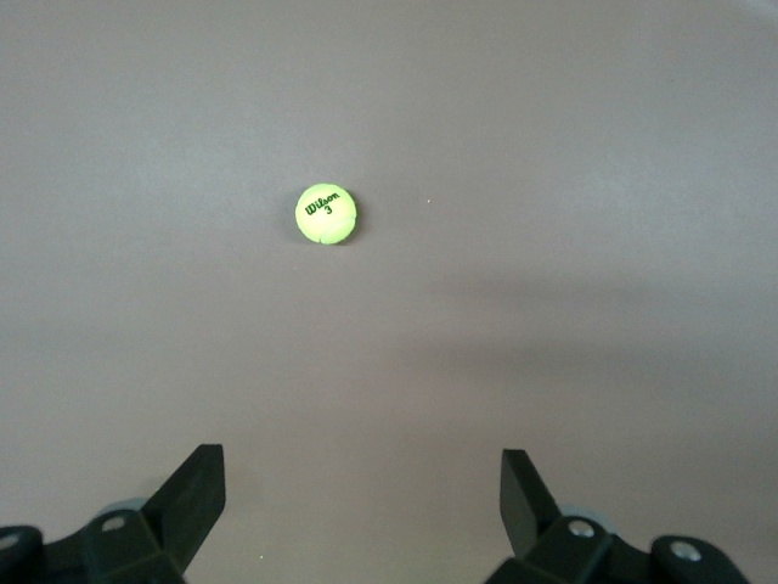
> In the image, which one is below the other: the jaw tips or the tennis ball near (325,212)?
The jaw tips
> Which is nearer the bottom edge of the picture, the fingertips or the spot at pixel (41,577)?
The spot at pixel (41,577)
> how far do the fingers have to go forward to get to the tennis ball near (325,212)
Roughly 14.3in
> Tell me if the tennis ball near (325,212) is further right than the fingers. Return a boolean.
False
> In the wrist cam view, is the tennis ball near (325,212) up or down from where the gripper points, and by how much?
Up: 4.9in
